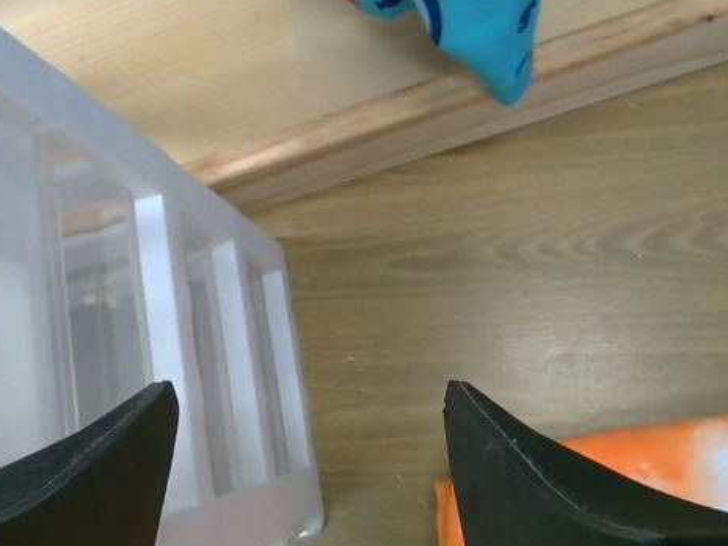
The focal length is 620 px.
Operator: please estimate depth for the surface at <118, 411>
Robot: 120 millimeters
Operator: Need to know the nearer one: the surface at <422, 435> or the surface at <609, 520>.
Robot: the surface at <609, 520>
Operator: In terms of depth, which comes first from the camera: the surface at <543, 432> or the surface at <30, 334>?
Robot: the surface at <30, 334>
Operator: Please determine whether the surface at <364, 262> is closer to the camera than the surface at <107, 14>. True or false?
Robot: true
